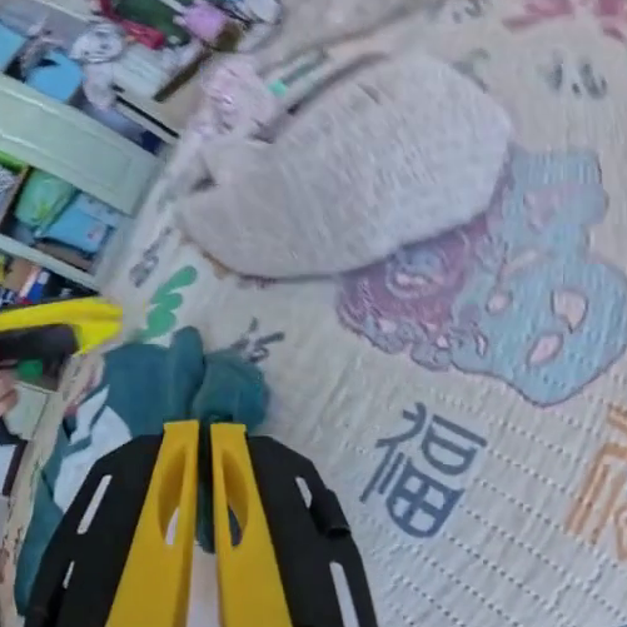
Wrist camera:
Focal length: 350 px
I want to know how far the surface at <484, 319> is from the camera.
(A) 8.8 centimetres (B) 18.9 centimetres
(B)
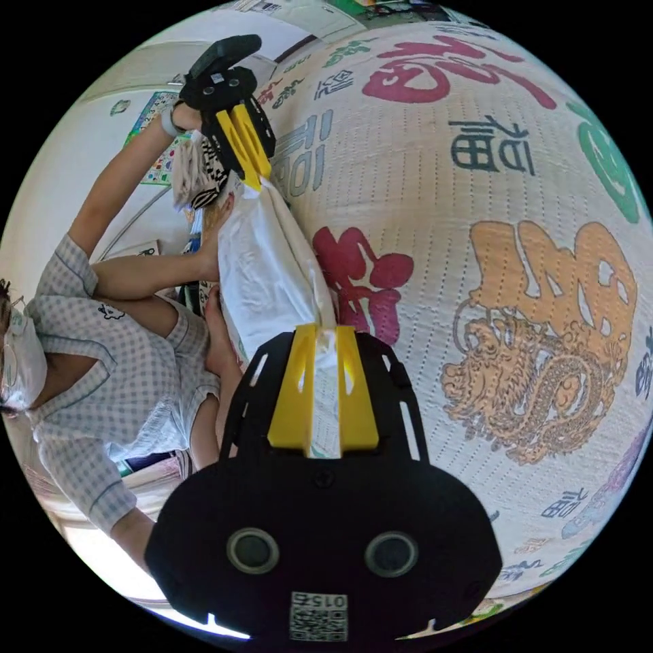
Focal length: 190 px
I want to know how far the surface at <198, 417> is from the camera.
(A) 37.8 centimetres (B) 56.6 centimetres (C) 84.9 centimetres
(A)
